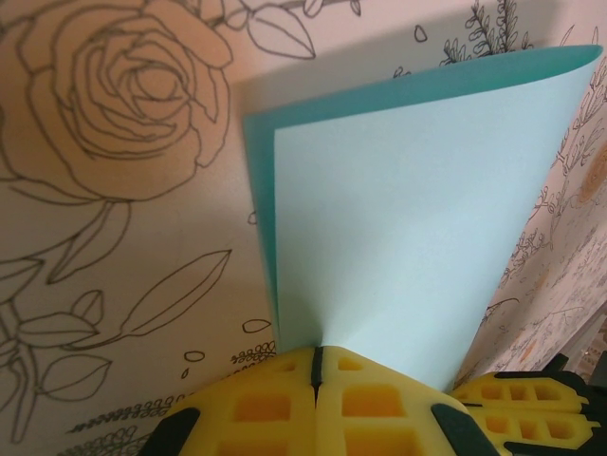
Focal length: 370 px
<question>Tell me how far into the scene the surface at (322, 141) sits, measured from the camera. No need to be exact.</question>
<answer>6 cm</answer>
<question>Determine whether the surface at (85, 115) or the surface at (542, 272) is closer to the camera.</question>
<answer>the surface at (85, 115)</answer>
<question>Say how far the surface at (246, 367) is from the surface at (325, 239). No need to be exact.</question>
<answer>3 cm</answer>
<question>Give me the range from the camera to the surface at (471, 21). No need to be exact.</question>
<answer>8 cm</answer>
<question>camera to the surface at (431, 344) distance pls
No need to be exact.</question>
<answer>14 cm</answer>
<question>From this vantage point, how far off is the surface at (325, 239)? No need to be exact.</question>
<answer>7 cm</answer>
